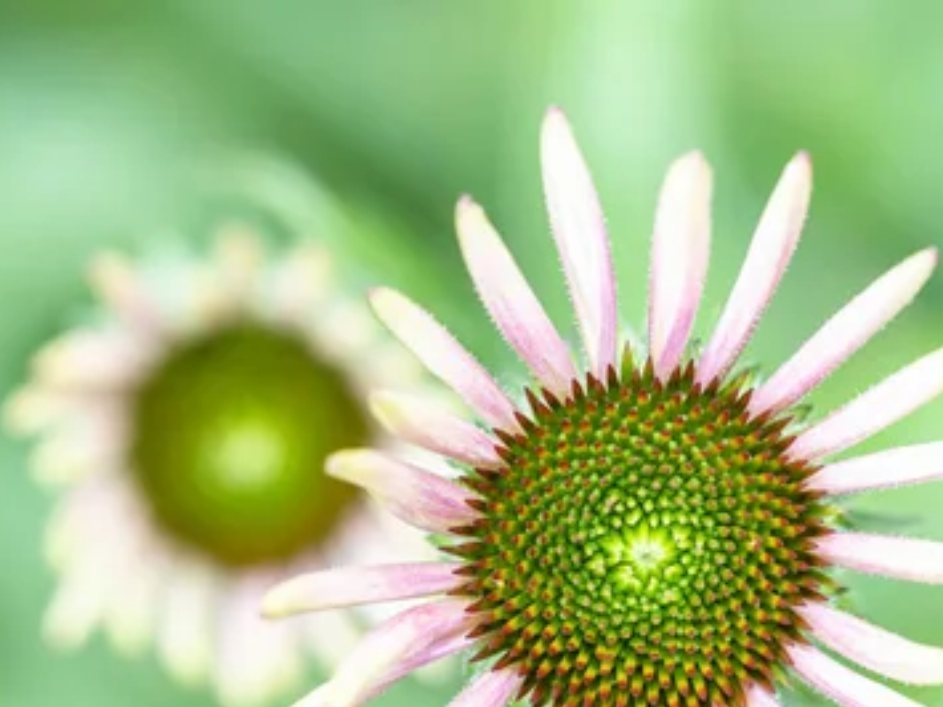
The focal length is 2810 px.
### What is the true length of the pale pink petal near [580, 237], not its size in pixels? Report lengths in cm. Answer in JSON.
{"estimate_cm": 1.9}

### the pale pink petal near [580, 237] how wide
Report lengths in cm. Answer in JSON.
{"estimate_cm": 0.4}

